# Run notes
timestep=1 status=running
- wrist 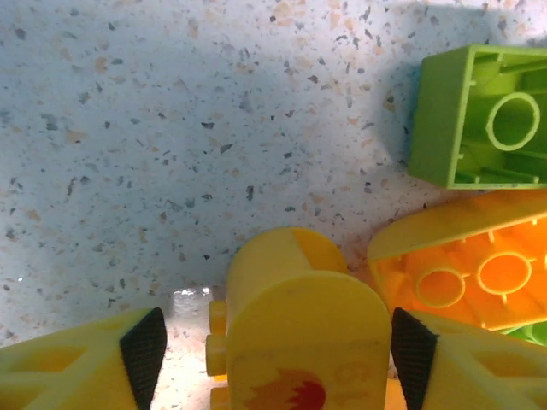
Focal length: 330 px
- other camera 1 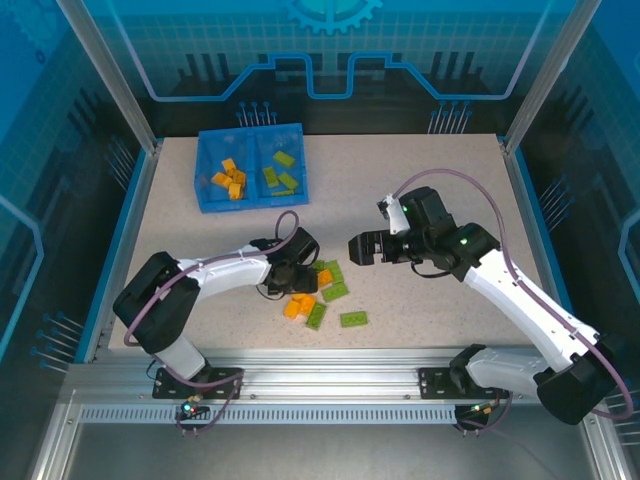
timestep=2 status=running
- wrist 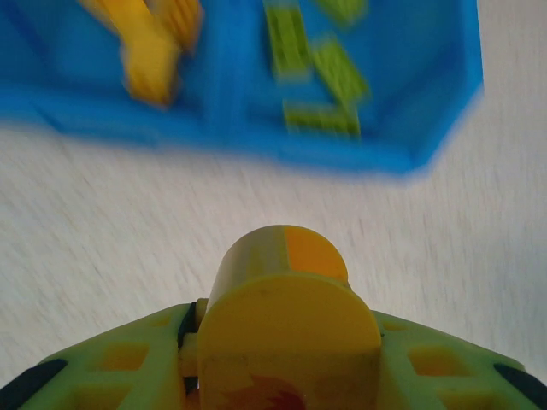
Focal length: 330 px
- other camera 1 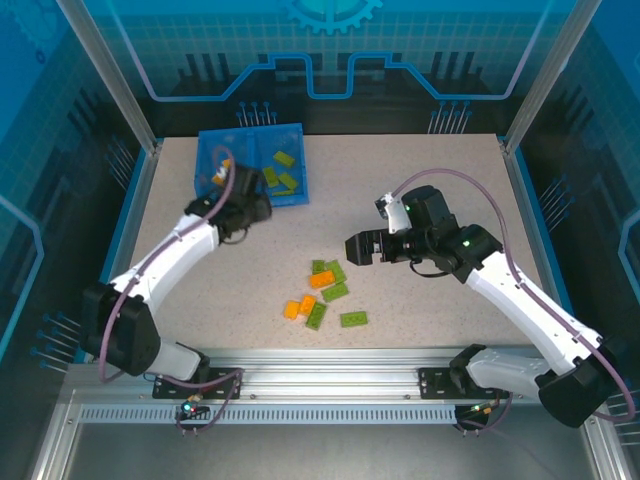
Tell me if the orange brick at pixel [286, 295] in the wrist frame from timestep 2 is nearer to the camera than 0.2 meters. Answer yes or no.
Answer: Yes
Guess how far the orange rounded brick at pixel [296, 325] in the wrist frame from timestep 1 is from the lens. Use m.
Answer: The orange rounded brick at pixel [296, 325] in the wrist frame from timestep 1 sits about 0.072 meters away.
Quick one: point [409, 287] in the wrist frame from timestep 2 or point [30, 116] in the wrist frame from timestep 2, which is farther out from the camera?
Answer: My answer is point [409, 287] in the wrist frame from timestep 2.
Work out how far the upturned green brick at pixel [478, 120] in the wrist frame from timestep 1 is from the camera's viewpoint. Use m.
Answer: Close to 0.079 meters.
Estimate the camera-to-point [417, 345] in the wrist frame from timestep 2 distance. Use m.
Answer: Around 0.068 meters.
